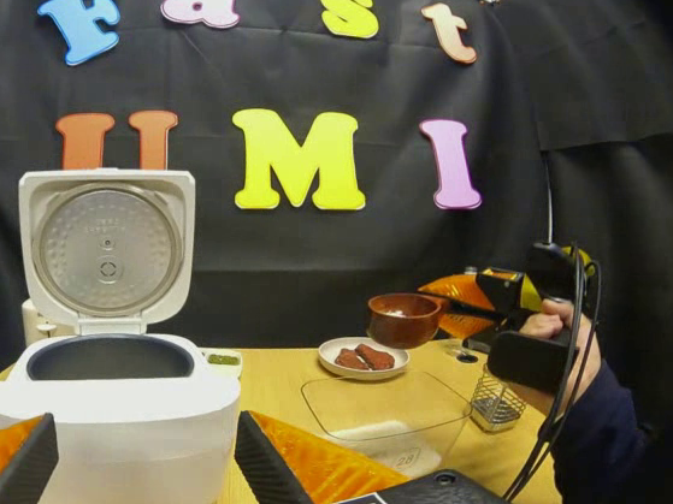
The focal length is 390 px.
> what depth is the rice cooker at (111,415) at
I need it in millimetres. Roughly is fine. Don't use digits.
two hundred ten millimetres
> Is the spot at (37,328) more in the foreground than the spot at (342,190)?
yes
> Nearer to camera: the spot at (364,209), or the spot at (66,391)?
the spot at (66,391)
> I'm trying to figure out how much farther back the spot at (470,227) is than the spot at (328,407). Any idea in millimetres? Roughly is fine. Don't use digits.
four hundred ninety-two millimetres
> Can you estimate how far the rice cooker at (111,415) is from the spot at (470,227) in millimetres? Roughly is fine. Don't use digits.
one thousand thirty-two millimetres
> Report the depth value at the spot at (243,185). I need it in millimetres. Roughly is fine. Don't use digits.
eight hundred seventy-one millimetres
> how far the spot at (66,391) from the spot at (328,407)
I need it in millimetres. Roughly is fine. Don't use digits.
four hundred thirty-three millimetres
